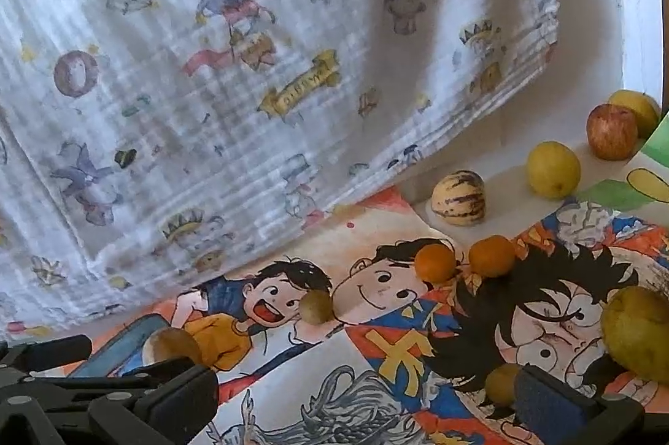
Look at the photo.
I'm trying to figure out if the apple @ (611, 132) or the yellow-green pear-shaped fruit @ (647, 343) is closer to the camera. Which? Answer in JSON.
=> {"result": "yellow-green pear-shaped fruit"}
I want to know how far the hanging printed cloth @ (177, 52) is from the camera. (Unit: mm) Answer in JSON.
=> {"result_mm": 287}
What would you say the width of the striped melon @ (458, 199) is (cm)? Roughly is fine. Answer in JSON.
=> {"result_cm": 5}
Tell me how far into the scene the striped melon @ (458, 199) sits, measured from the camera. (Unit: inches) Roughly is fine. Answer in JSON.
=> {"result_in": 16}
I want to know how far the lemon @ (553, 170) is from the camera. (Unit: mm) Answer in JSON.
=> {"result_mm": 409}
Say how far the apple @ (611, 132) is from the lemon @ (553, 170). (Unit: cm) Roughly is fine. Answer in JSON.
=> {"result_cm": 11}
